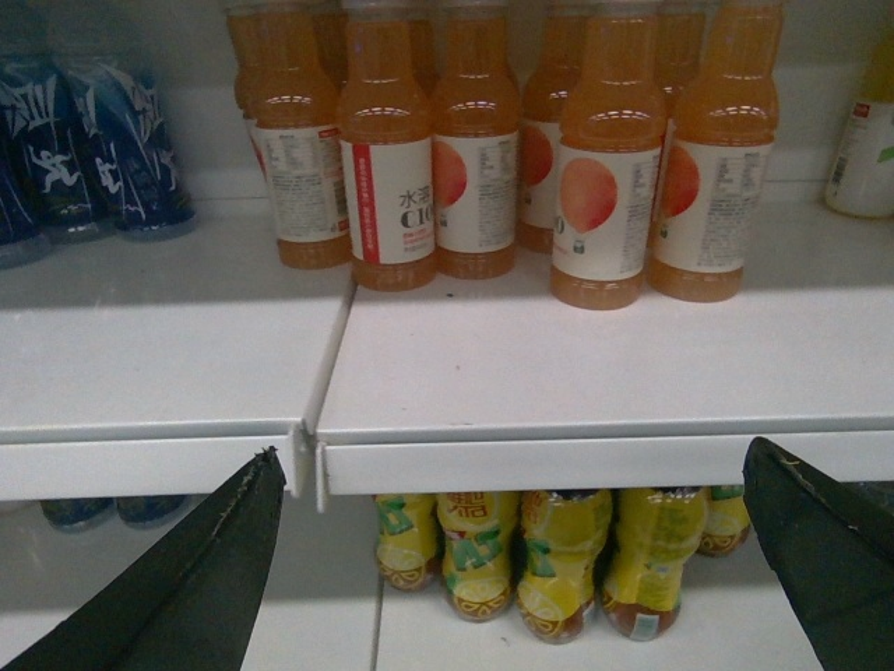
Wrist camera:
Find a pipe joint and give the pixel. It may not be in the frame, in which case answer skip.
skip
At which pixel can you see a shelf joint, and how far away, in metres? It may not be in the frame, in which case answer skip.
column 310, row 448, 0.282 m
